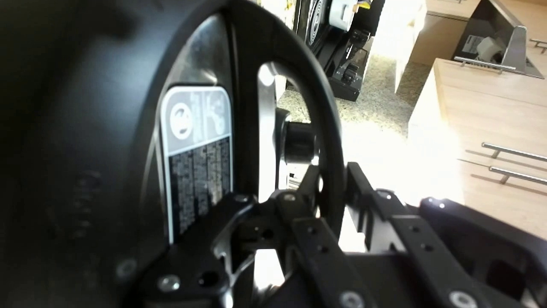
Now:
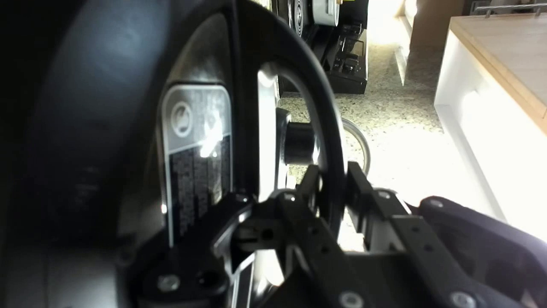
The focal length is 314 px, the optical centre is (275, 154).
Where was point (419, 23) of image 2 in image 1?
[420, 44]
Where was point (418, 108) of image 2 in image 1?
[394, 123]
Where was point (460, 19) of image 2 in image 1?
[441, 62]
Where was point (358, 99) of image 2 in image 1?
[350, 104]
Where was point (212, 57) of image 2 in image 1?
moved
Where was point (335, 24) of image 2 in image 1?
[346, 29]
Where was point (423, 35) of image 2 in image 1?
[421, 54]
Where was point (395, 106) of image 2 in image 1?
[377, 117]
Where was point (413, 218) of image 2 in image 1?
on the gripper
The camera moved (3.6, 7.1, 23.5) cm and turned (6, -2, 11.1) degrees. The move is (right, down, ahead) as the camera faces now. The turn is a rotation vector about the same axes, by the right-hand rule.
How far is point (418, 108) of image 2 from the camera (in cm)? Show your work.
Match in image 1: (394, 123)
Lens distortion: small
With the camera's turn undone = (394, 123) rotated by (-6, 2, -11.1) degrees = (400, 132)
Shift in y = 132 - 108 = 24 px
Pixels from centre = 132 - 154 = -22 px
Depth = (focal length * move down - pixels from centre * move ahead) / shift = (314 * 7.1 - (-22) * 23.5) / 24 = (2229.4 - (-517)) / 24 = 2746.4 / 24 = 114.4 cm
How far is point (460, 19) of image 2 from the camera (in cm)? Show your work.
Match in image 1: (441, 62)
Lens distortion: small
With the camera's turn undone = (441, 62) rotated by (-6, 2, -11.1) degrees = (432, 65)
Shift in y = 65 - 19 = 46 px
Pixels from centre = 65 - 154 = -89 px
Depth = (focal length * move down - pixels from centre * move ahead) / shift = (314 * 7.1 - (-89) * 23.5) / 46 = (2229.4 - (-2091.5)) / 46 = 4320.9 / 46 = 93.9 cm
